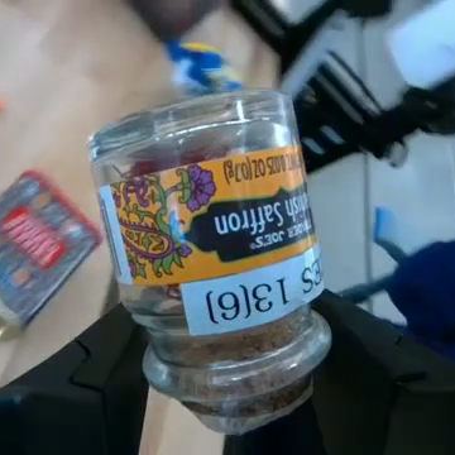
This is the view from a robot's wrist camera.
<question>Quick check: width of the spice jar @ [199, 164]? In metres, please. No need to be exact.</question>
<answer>0.04 metres</answer>
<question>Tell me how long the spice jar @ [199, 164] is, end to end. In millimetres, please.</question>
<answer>59 millimetres</answer>
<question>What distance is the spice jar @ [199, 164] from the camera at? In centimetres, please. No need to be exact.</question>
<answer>6 centimetres</answer>
